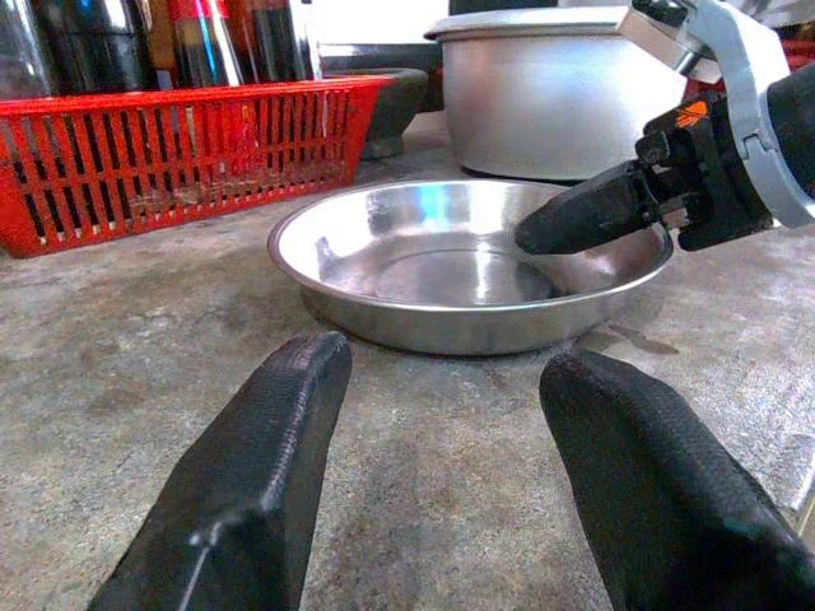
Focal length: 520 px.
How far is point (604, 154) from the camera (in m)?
0.409
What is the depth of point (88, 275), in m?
0.279
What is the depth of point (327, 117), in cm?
40.1
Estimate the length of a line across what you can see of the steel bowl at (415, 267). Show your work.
Physical span ~ 14.3 cm
Endpoints: (280, 267), (661, 267)
Apparent span = 661 - 280 = 381 px
